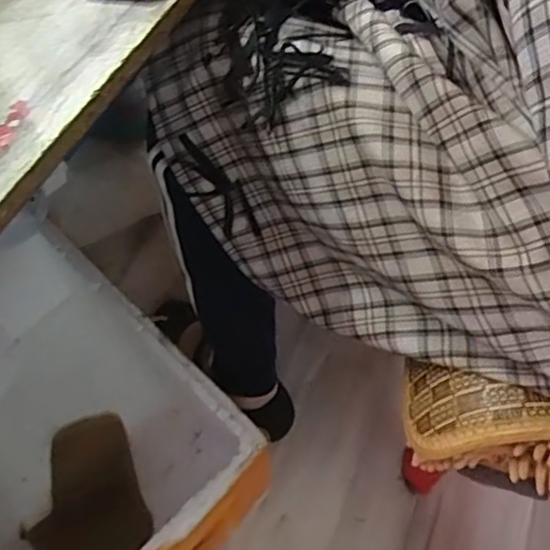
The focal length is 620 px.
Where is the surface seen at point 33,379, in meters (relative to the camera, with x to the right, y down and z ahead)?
(-0.308, 0.129, 0.836)

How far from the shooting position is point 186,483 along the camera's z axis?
75.1 cm

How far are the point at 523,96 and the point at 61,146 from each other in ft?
0.837

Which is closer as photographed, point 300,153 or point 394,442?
point 300,153

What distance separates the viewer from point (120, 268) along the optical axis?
0.909 meters

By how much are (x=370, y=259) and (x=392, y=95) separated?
112 mm

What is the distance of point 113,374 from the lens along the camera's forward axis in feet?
2.690

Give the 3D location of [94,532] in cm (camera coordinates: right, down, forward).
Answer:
(-19.4, 27.4, 72.7)

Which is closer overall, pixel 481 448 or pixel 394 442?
pixel 481 448

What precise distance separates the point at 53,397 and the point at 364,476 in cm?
39.2

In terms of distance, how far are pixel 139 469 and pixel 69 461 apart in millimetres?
81

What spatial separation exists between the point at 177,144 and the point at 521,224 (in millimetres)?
281

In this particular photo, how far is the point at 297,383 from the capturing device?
2.742 ft

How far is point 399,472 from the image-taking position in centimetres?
76.5

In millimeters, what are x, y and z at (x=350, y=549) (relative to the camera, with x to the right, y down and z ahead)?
(85, 298, 727)

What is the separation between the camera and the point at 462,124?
33.4 centimetres

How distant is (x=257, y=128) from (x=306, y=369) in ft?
1.515

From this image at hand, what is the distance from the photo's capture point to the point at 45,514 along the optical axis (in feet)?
2.445

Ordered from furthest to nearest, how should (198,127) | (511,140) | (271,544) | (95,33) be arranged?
(271,544) → (198,127) → (95,33) → (511,140)

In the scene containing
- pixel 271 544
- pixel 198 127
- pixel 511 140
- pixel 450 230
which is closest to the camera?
pixel 511 140

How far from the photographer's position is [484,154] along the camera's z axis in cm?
32.8

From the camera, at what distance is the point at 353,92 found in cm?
39.3
